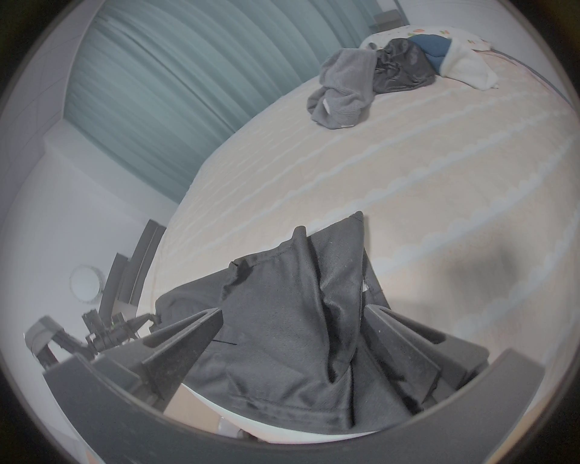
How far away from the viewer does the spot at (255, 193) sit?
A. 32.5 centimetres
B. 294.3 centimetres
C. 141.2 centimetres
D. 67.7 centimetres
A.
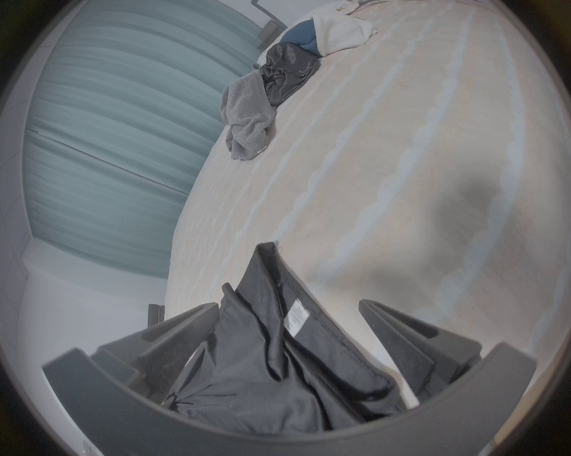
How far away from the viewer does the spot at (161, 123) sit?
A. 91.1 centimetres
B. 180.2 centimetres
A.
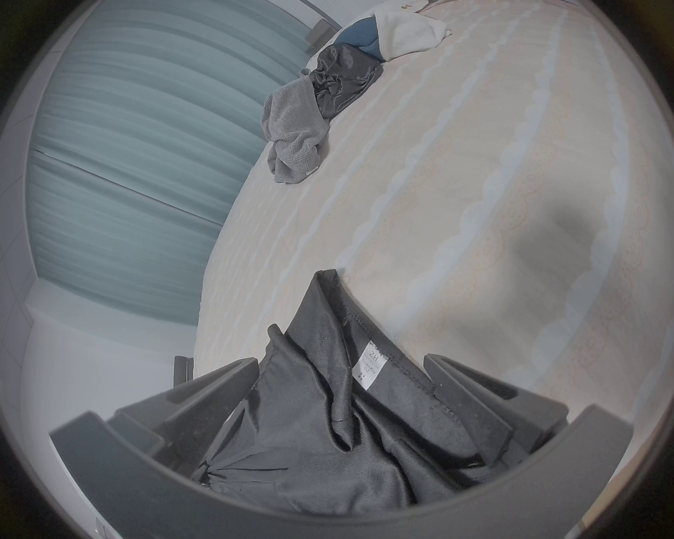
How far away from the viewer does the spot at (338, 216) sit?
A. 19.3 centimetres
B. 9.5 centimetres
A.
